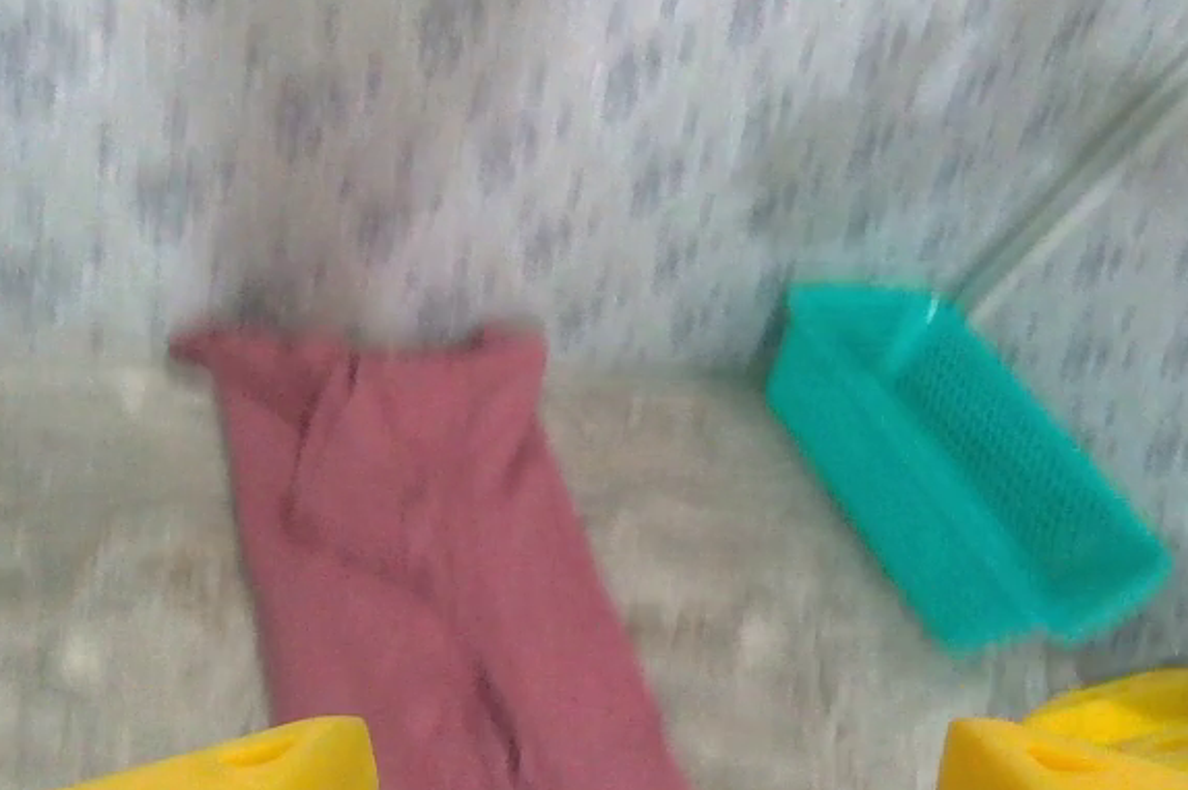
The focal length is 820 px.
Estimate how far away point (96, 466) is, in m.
0.396
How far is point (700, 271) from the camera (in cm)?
65.6
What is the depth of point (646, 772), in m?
0.438
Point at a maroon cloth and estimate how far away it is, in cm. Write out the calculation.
Pixel: (433, 602)
Edges: (274, 706), (607, 598)
Size in the image = √((607 - 274)² + (706 - 598)²) = 350 px
Actual size ≈ 19.4 cm
Distance from the camera = focal length · actual size / size in the image = 820 · 19.4 / 350 = 45.5 cm
